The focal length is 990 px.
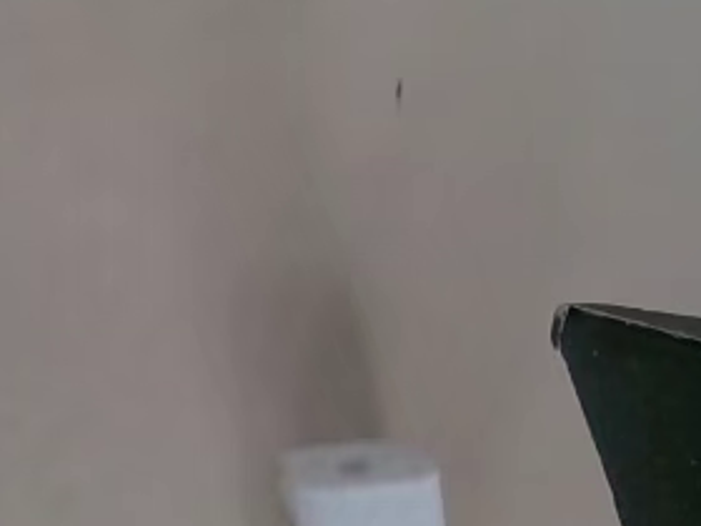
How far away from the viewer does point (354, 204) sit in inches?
6.60

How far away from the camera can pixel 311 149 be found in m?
0.17

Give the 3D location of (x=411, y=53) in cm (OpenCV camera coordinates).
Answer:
(1.0, -3.6, 17.4)

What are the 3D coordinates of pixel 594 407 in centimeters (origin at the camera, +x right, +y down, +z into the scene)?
(2.4, 1.4, 10.4)

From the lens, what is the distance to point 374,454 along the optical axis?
15.3 cm

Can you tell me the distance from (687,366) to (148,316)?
93 millimetres

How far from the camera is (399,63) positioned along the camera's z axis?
0.567 ft

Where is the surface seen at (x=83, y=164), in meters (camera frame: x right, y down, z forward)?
(-0.044, -0.017, 0.160)

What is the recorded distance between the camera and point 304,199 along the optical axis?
6.55 inches

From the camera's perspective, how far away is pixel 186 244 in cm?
16.2

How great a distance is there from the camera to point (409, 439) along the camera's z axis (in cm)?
16.3

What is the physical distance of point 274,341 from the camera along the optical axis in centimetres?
16.1

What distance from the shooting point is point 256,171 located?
0.17m
